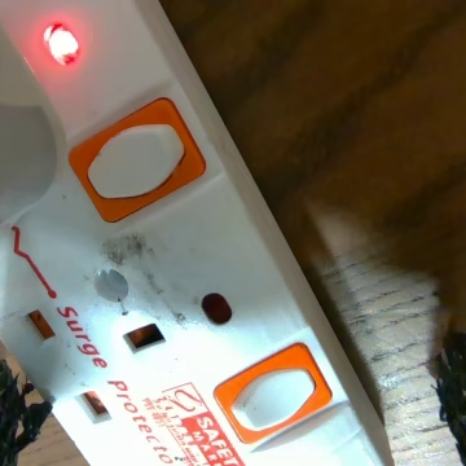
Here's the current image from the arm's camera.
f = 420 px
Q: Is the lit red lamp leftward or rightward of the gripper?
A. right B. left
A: B
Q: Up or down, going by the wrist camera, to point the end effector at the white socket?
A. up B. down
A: A
